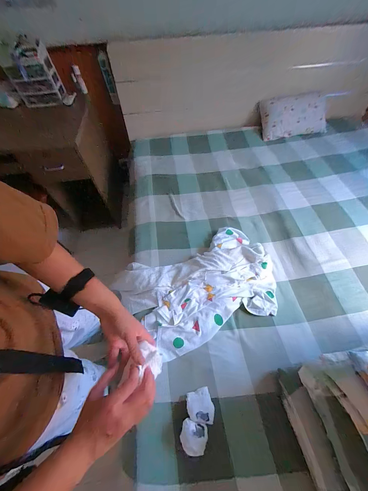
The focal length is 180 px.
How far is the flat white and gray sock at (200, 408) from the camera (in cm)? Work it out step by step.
Edge pixels: (204, 386), (204, 424)
Actual size ≈ 11.9 cm
Apparent size = 424 − 386 = 38 px
Distance = focal length × actual size ÷ apparent size = 180 × 11.9 ÷ 38 = 56.4 cm
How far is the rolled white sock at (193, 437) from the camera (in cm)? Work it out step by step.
Edge pixels: (189, 418), (189, 456)
Actual size ≈ 11.0 cm
Apparent size = 456 − 418 = 38 px
Distance = focal length × actual size ÷ apparent size = 180 × 11.0 ÷ 38 = 52.1 cm
